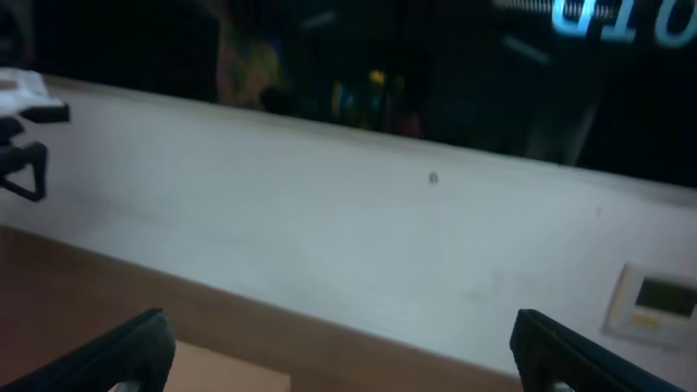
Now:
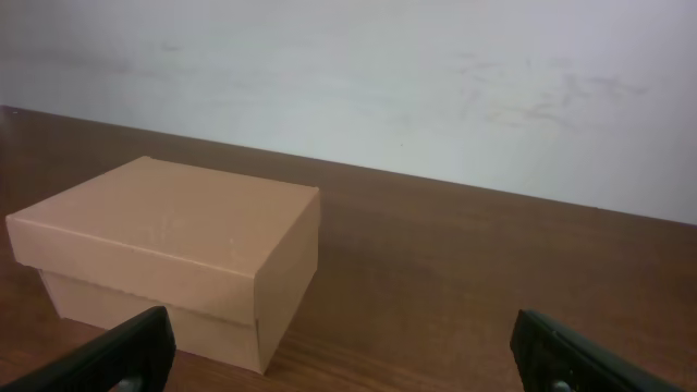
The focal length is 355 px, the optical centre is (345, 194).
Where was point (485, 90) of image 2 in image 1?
[432, 273]
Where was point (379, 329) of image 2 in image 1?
out of view
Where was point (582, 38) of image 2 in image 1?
[504, 244]
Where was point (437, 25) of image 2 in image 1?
[396, 219]
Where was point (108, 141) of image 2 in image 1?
[96, 276]
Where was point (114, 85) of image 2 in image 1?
[114, 222]
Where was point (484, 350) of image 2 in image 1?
out of view
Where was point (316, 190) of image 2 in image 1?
[287, 377]
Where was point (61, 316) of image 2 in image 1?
out of view
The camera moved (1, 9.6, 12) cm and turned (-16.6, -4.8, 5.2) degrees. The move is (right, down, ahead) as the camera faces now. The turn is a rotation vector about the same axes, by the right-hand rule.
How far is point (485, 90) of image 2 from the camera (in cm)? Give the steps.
Match in image 1: (432, 273)
Lens distortion: small
Without the rotation = (432, 273) rotated by (16.6, 4.8, -5.2) degrees = (465, 160)
Parallax in y = 160 - 90 = 70 px
Pixels from centre = 160 - 194 = -34 px
Depth = (focal length · move down - pixels from centre · move ahead) / parallax = (355 · 9.6 - (-34) · 12) / 70 = (3408 - (-408)) / 70 = 3816 / 70 = 54.5 cm
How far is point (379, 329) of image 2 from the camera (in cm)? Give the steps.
Match in image 1: out of view, so can't triangulate
Depth by eye ≈ 31.8 cm
